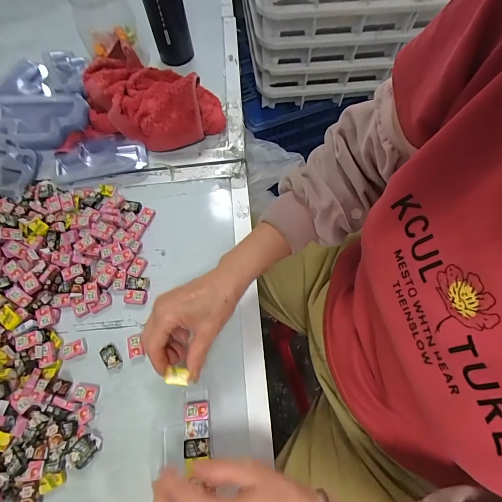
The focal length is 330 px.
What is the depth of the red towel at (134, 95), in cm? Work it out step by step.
Opposite edges: (70, 134), (218, 133)
True size ≈ 23.7 cm
Size in pixels = sqrt((218 - 70)^2 + (134 - 133)^2) = 148 px
Depth = focal length * true size / size in pixels = 330 * 23.7 / 148 = 52.8 cm
